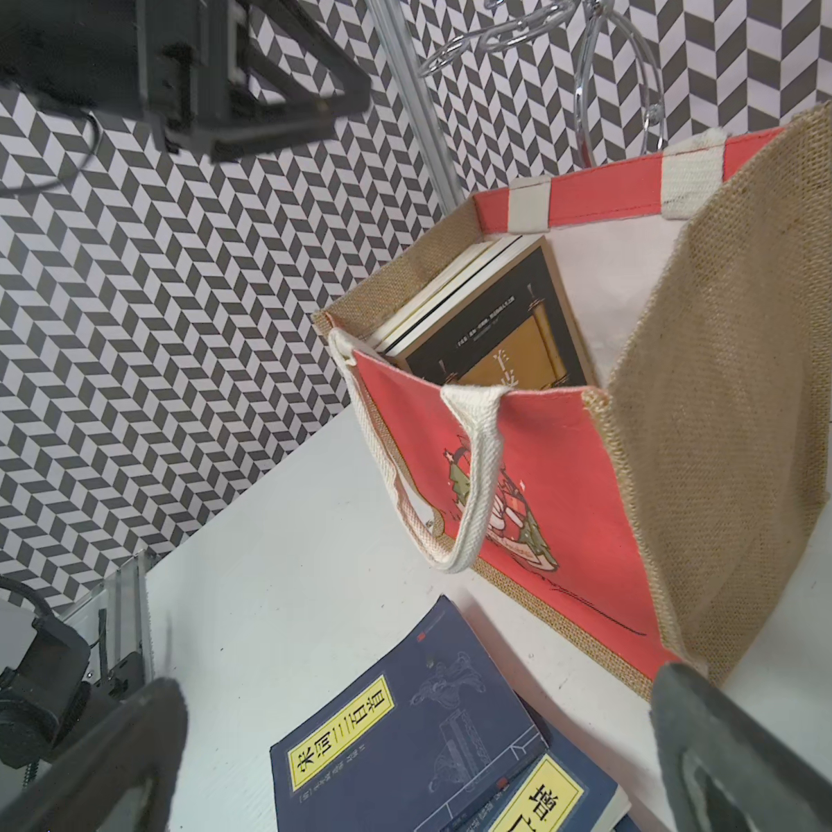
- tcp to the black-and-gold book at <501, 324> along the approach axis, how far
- Roughly 282 millimeters
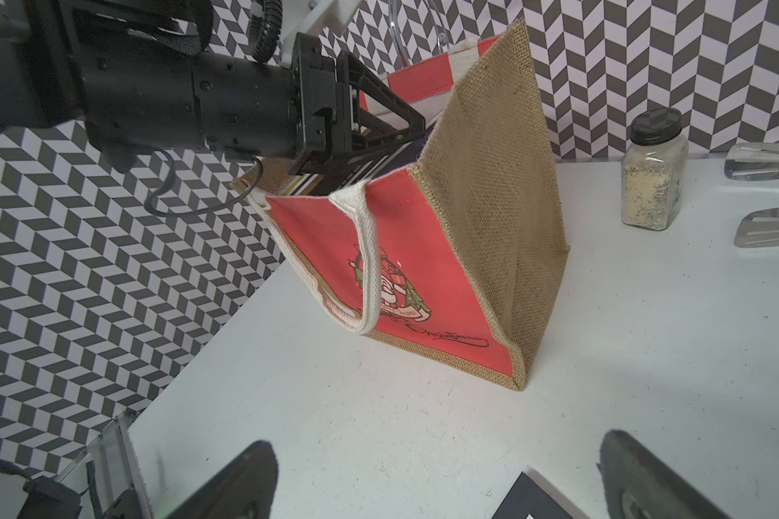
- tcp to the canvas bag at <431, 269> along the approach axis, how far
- Roughly 152 millimeters
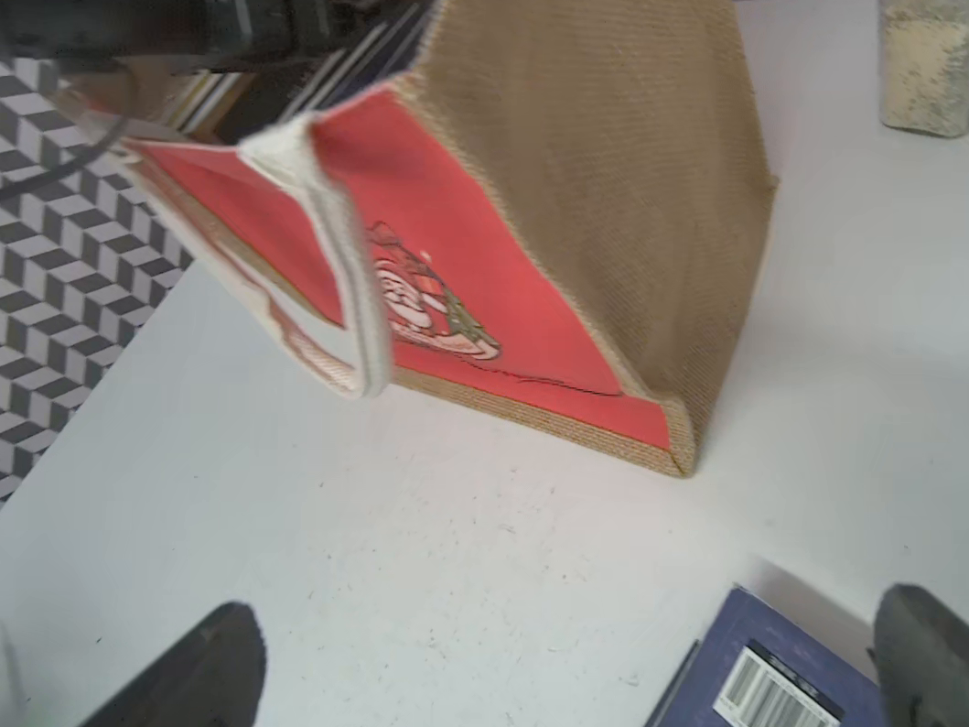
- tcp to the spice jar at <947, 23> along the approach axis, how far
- Roughly 266 millimeters
